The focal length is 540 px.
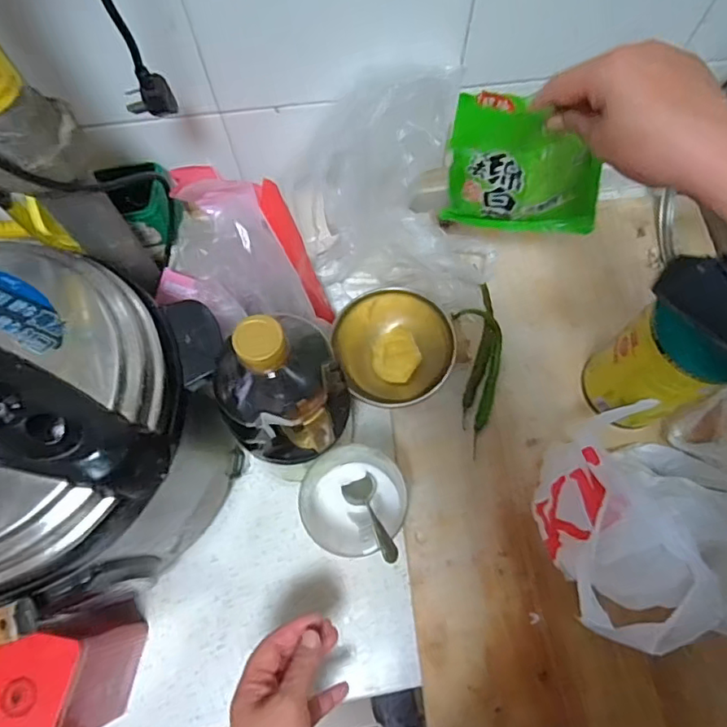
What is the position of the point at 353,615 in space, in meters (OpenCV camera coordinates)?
(-0.009, 0.262, 0.573)

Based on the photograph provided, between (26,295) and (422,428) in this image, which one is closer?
(26,295)

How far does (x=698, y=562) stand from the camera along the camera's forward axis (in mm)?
432

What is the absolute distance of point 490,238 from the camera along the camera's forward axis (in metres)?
0.669

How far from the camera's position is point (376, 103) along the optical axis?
453mm

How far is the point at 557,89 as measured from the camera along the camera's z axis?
320mm

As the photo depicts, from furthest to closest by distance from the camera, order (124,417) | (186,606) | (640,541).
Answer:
(186,606) > (640,541) > (124,417)

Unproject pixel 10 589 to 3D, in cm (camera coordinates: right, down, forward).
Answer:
(-23.3, 14.9, 37.7)

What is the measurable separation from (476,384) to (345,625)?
0.960 feet

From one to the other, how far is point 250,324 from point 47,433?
0.466ft

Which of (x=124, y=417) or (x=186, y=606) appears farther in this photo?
(x=186, y=606)

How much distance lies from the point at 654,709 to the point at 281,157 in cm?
69.1

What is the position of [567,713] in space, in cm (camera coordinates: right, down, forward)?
(19.5, 33.1, 51.2)

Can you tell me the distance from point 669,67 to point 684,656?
54.2cm

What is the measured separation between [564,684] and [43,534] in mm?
475

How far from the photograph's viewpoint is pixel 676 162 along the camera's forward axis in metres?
0.279

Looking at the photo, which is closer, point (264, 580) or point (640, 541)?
point (640, 541)

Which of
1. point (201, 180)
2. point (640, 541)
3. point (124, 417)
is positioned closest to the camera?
point (124, 417)

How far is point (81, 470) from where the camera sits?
1.163 ft

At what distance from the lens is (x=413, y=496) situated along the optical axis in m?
0.587

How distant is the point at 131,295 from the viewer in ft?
1.429

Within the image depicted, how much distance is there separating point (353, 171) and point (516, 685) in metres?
0.523

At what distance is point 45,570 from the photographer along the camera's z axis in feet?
1.253
